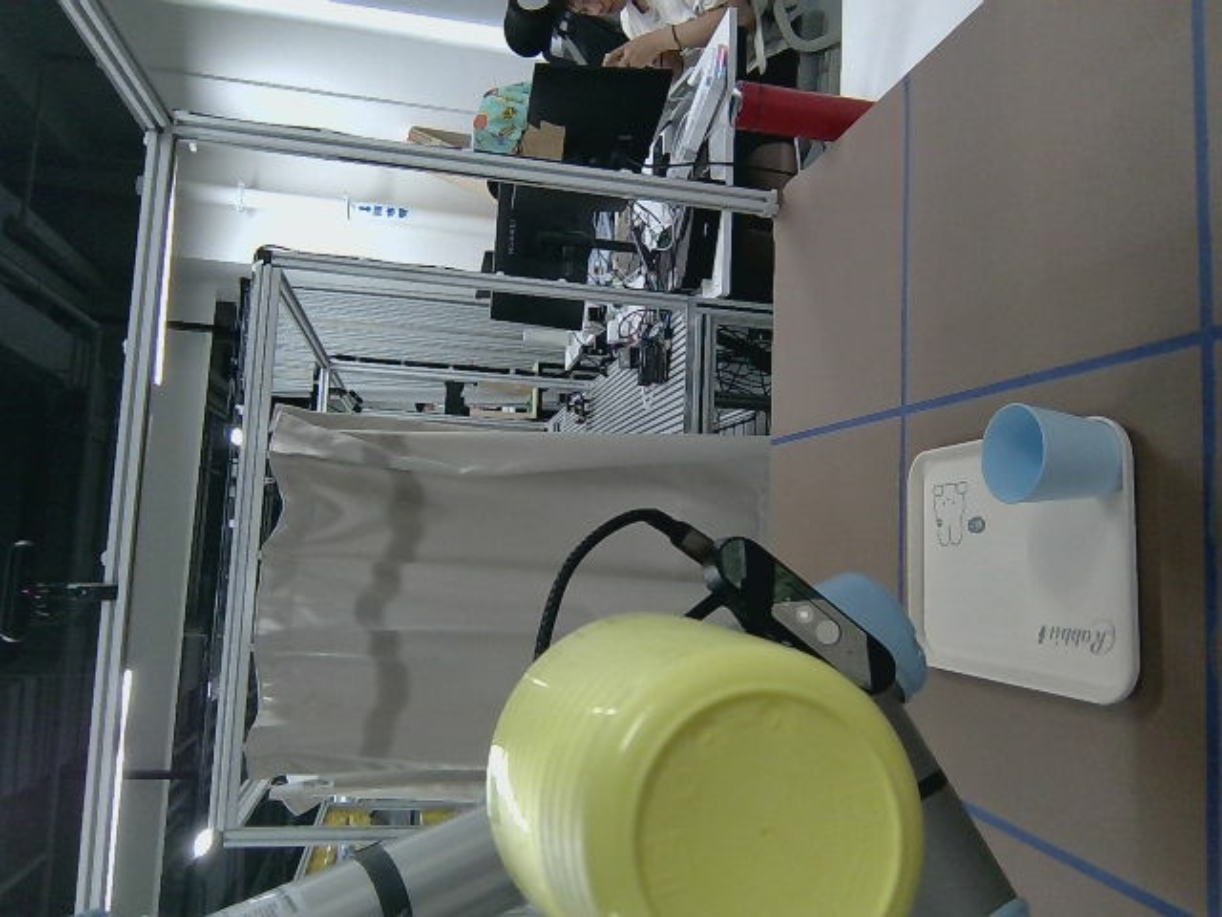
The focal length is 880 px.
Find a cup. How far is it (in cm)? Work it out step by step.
Position in the image: (1041, 453)
Endpoints: (1052, 411), (1052, 499)
Size in the image = 499 - 411 = 88 px
True size: about 6.5 cm
Distance = focal length * true size / size in the image = 880 * 6.5 / 88 = 65.0 cm
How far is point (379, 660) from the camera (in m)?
1.816
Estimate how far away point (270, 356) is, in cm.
189.9
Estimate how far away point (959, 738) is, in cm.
86.2
